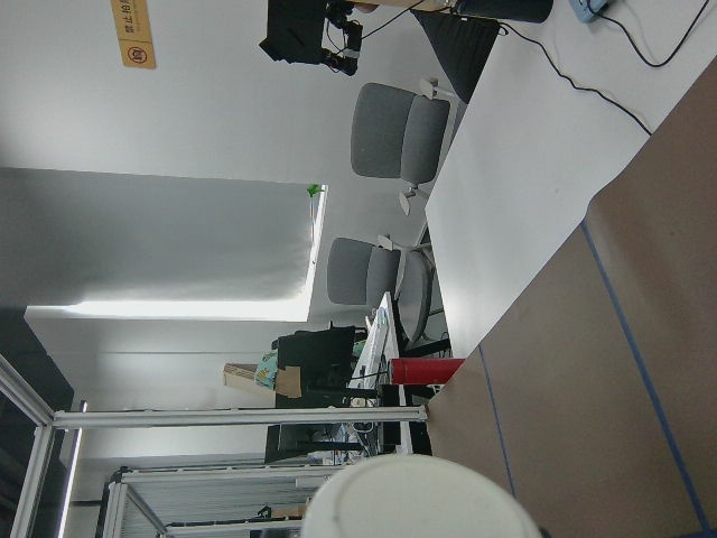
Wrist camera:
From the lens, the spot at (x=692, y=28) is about 675 millimetres away.
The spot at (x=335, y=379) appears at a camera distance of 2229 millimetres.
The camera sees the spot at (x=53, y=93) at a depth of 2672 millimetres.
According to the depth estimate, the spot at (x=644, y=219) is 610 millimetres from the camera.
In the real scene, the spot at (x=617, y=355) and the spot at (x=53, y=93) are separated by 2960 millimetres, point to point.
